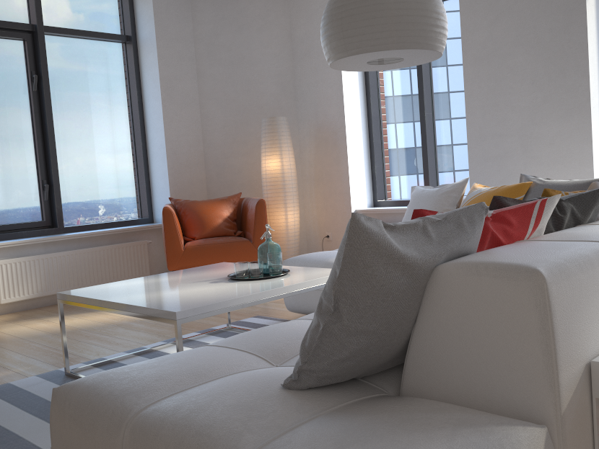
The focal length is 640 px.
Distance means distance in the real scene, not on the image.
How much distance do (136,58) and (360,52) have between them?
4221 mm

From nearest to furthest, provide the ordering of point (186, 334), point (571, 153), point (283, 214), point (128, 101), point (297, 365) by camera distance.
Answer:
point (297, 365), point (186, 334), point (571, 153), point (283, 214), point (128, 101)

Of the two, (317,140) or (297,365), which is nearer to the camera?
(297,365)

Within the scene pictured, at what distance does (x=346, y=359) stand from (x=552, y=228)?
3.07 ft

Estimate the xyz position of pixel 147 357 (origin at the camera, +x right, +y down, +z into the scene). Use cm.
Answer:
(-84, 74, 357)

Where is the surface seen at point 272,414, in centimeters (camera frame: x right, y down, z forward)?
(-6, 41, 139)

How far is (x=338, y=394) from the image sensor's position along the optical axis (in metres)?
1.50

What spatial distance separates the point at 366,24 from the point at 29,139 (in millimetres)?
4124

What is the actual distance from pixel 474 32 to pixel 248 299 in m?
3.35

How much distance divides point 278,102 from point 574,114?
301 cm

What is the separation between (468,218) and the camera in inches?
62.4

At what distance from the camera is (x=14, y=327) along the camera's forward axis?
477 centimetres

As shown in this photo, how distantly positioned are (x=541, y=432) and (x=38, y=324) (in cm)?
431

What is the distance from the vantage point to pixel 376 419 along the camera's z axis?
4.20 feet

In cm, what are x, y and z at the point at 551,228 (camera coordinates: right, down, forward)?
(80, 1, 202)

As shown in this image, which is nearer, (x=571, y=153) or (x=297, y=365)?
(x=297, y=365)

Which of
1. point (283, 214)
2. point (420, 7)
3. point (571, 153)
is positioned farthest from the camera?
point (283, 214)

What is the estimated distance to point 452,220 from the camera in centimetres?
156

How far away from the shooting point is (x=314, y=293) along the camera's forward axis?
4.05 metres

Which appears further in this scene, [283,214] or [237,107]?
[237,107]

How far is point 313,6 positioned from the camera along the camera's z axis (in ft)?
20.6

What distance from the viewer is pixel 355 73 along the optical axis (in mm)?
6242

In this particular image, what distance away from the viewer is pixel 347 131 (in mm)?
6156
